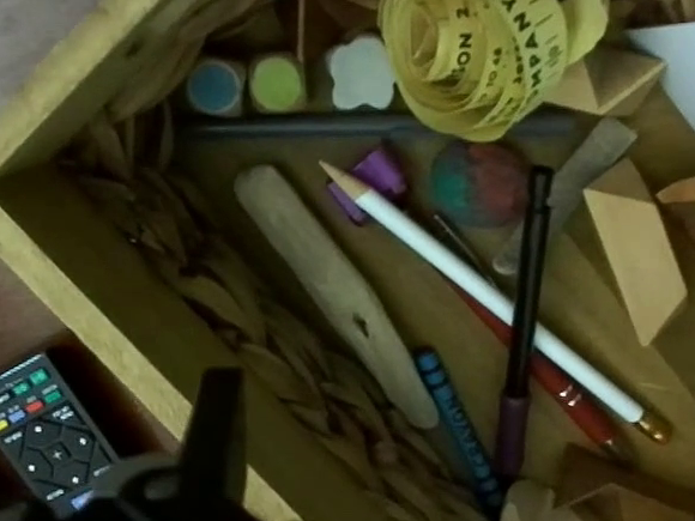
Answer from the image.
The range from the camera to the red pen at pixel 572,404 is 0.344 m.
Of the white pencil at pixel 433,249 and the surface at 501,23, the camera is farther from the white pencil at pixel 433,249.
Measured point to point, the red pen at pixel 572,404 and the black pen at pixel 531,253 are 0.071 m apart.
